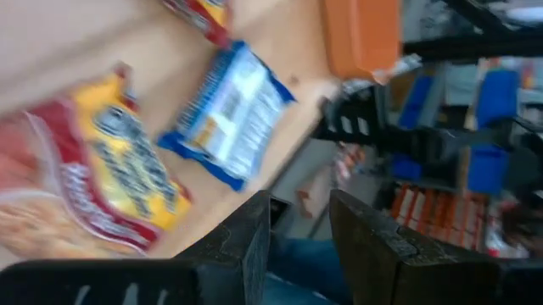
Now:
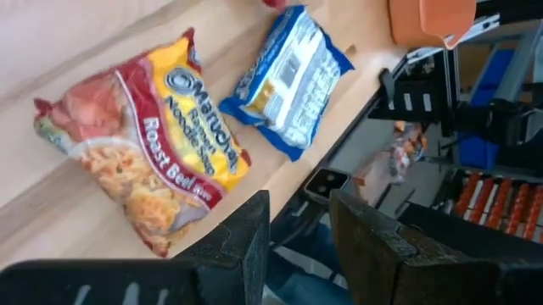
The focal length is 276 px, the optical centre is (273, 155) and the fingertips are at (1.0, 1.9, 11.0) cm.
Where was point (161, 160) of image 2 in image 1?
[86, 208]
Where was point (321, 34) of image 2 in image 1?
[263, 69]
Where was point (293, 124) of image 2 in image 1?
[235, 157]
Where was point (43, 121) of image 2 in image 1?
out of view
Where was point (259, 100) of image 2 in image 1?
[200, 135]
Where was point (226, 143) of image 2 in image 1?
[162, 182]
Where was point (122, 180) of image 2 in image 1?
[35, 237]
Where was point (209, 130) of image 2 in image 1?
[143, 171]
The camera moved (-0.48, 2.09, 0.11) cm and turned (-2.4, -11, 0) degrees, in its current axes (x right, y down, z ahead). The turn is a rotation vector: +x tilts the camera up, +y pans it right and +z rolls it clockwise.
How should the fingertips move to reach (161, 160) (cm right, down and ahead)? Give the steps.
In image 1: (86, 208)
Lens distortion: small
Without the rotation = (86, 208) rotated by (2.4, 11, 0) degrees = (156, 191)
Parallax in y = 191 - 160 = 31 px
Pixels from centre = 191 - 155 = 36 px
Depth = (focal length * move down - pixels from centre * move ahead) / parallax = (276 * 2.09 - 36 * 0.11) / 31 = (576.84 - 3.96) / 31 = 572.88 / 31 = 18.5 cm
Right of the camera = (x - centre x) * depth / focal length = (161 - 273) * 18.5 / 276 = -7.5 cm
Down from the camera = (y - centre y) * depth / focal length = (160 - 155) * 18.5 / 276 = 0.3 cm
Offset = (right, down, depth) - fingertips = (-7.5, 0.3, 18.5) - (1.0, 1.9, 11.0) = (-8.5, -1.6, 7.5) cm
If I closed now, would that point be between the fingertips? no
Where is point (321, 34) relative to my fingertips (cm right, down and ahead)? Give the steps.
In image 1: (263, 69)
Lens distortion: small
Without the rotation = (263, 69) rotated by (2.4, 11, 0) degrees = (317, 55)
Parallax in y = 55 - 34 = 21 px
Pixels from centre = 55 - 155 = -100 px
Depth = (focal length * move down - pixels from centre * move ahead) / parallax = (276 * 2.09 - (-100) * 0.11) / 21 = (576.84 - (-11)) / 21 = 587.84 / 21 = 28.0 cm
Right of the camera = (x - centre x) * depth / focal length = (321 - 273) * 28.0 / 276 = 4.9 cm
Down from the camera = (y - centre y) * depth / focal length = (34 - 155) * 28.0 / 276 = -12.3 cm
Offset = (right, down, depth) - fingertips = (4.9, -12.3, 28.0) - (1.0, 1.9, 11.0) = (3.9, -14.2, 17.0) cm
If I closed now, would that point be between the fingertips? no
